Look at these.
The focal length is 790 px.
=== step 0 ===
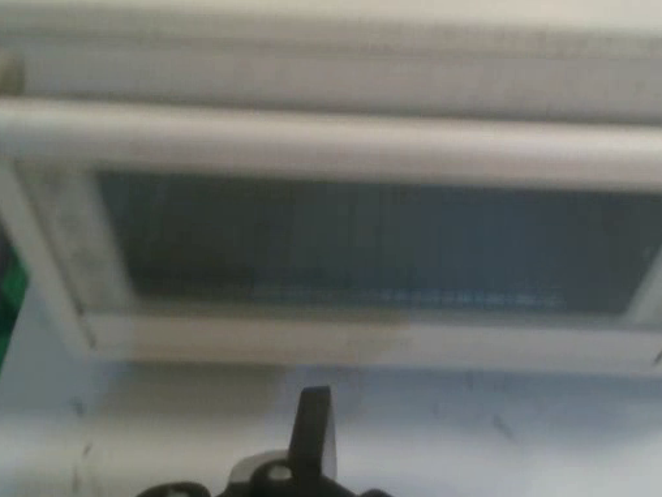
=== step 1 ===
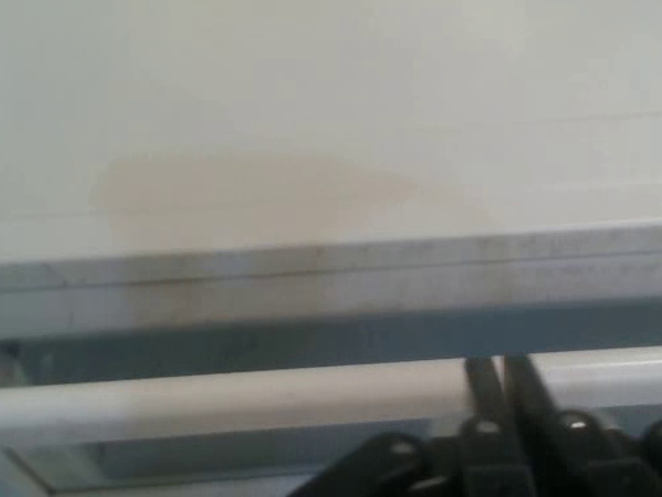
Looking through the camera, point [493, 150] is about 31.4 cm away.
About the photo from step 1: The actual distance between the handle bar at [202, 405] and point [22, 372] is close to 11.8 cm.
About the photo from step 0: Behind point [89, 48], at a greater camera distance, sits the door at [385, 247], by 11.4 cm.
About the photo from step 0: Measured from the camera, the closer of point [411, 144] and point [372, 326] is point [411, 144].
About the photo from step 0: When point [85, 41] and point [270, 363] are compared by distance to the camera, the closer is point [85, 41].
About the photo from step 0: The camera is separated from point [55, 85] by 37.2 cm.
